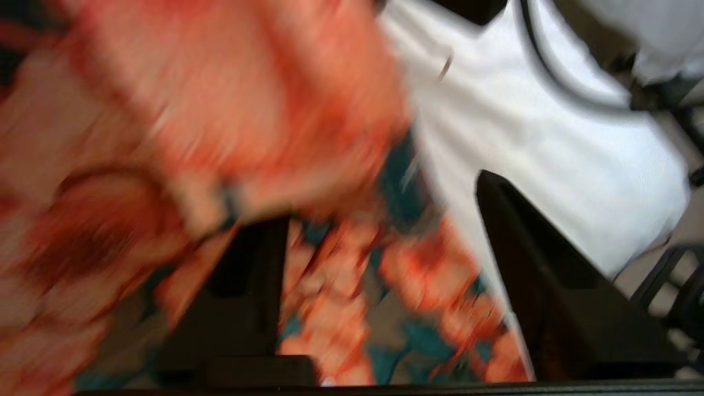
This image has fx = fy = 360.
In camera coordinates, the shirt at pixel x=340, y=286 has a depth of 343 mm.
In camera coordinates, the point at x=560, y=216 has a depth of 395 mm.
The segment joining the shirt at pixel x=340, y=286 and the point at x=303, y=319 has a length of 46 mm.
